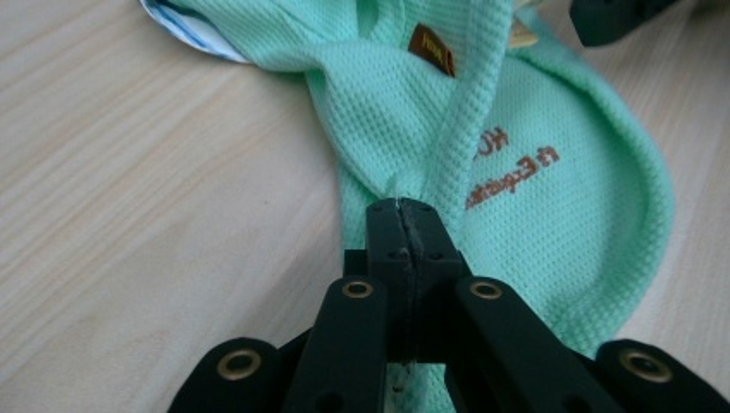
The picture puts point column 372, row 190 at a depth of 0.120 metres.
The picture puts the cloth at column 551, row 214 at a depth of 0.140 metres.
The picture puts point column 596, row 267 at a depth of 0.133 metres.
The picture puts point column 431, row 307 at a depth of 0.077 metres.
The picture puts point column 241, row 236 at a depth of 0.130 metres.
